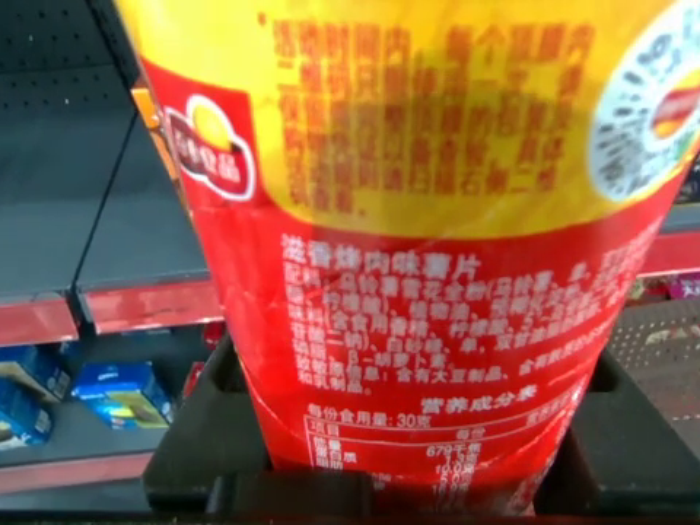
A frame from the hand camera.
> does point (24, 35) exceed 10 inches in distance from the camera
yep
> Figure out the depth difference between point (107, 416) and the closer point (697, 238)
Measure in inches. Just the number.
12.5
> From this vantage point, how far off is point (146, 446)? Measure in inches. Just the number.
29.9
> Point (146, 446) from point (136, 393), distance? Measure in inches. Just the number.
5.0
> Say the depth of point (38, 149). Measure in inches. Just the number.
22.4
> Point (69, 47) is how far from the camera? Measure in inches. Just the number.
22.3
> How much is the distance from point (38, 149) to point (24, 35)? Measure in inches. Just the number.
5.1
> Depth reading at point (136, 393)? Measure in inches. Just the number.
27.1
